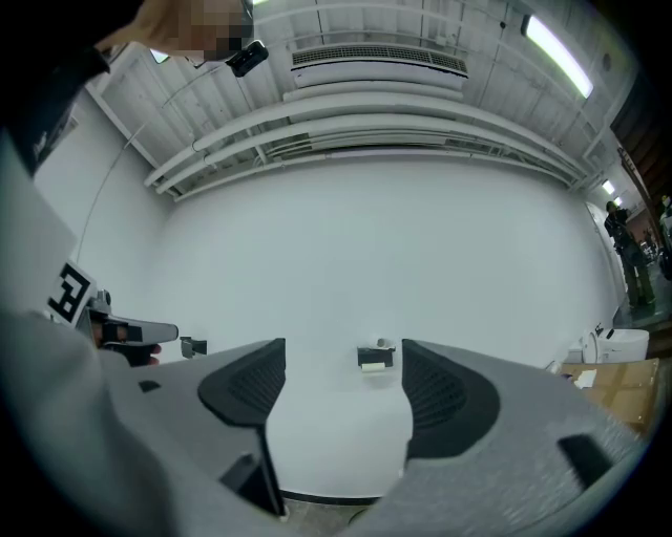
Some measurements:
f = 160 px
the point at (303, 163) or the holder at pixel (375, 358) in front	holder at pixel (375, 358)
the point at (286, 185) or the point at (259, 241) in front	point at (259, 241)
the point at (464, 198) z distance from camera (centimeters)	96.2
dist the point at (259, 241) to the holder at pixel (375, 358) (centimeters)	99.7
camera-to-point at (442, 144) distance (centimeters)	105.4
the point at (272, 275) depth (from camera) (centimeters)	93.5
